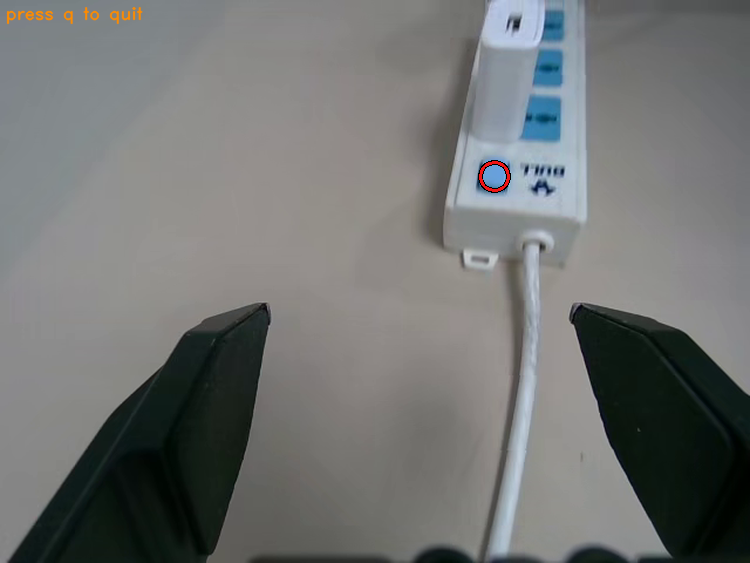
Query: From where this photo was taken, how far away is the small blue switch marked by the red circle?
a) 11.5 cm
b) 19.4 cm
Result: b
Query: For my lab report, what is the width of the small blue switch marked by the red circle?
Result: 1.3 cm
